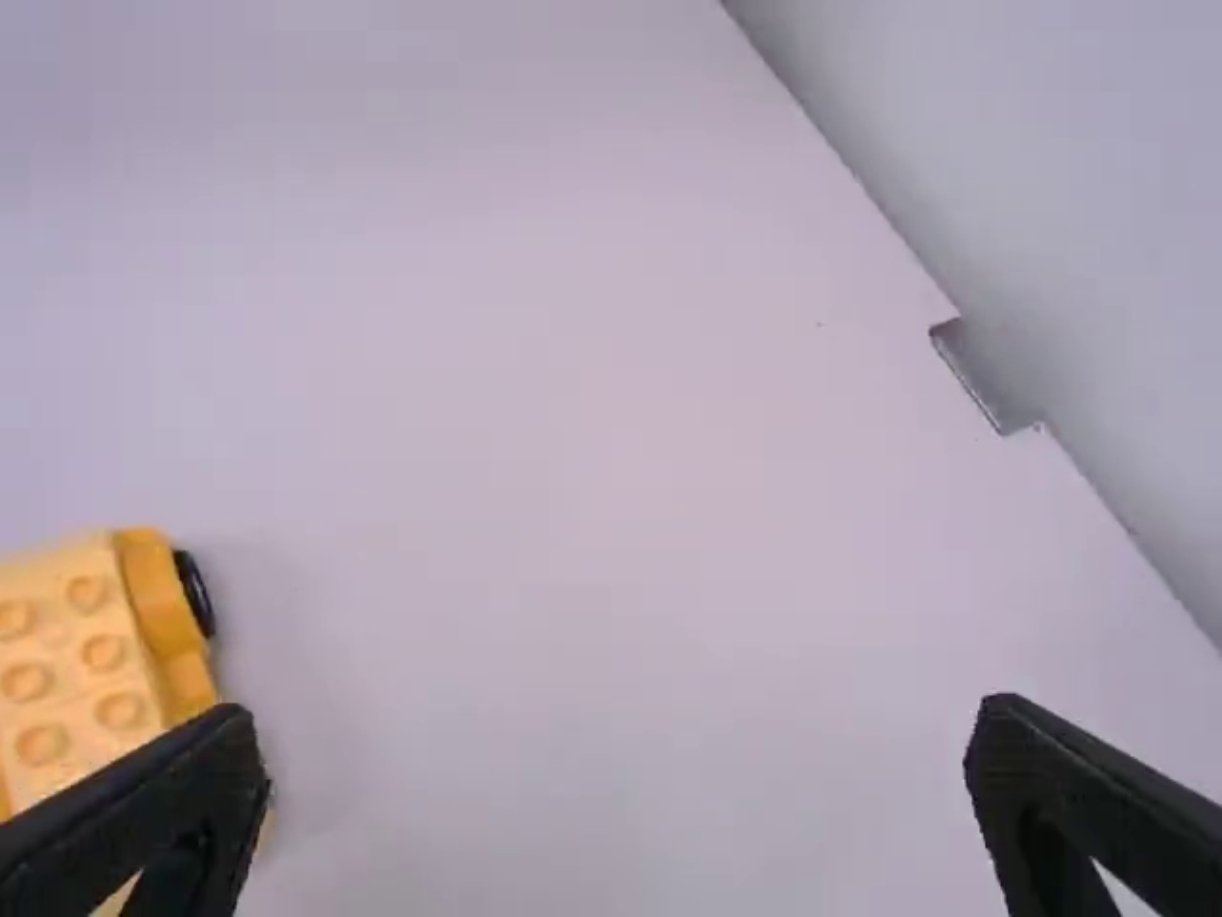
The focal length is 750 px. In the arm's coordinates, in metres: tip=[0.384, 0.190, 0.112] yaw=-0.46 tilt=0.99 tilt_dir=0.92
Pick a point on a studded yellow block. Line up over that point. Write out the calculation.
Studded yellow block: pixel (104, 648)
Going straight down, the gripper lands at: (482, 825)
Gap right in the image ≈ -0.100 m
Gap up in the image ≈ 0.035 m
Image right, in the arm's axes = (cos(yaw), sin(yaw)) = (cos(-0.46), sin(-0.46)) = (0.896, -0.444)
Image up, in the arm's axes = (-sin(yaw), cos(yaw)) = (0.444, 0.896)
Move = gap right * image right + gap up * image up = -0.100 * (0.896, -0.444) + 0.035 * (0.444, 0.896) = (-0.074, 0.076) m
New position = tip + move = (0.384, 0.190) + (-0.074, 0.076) = (0.310, 0.266) m
Distance to move = sqrt((-0.074)^2 + 0.076^2) = 0.106 m
Lined up already (within 0.02 m)? 0.106 >= 0.02, so no
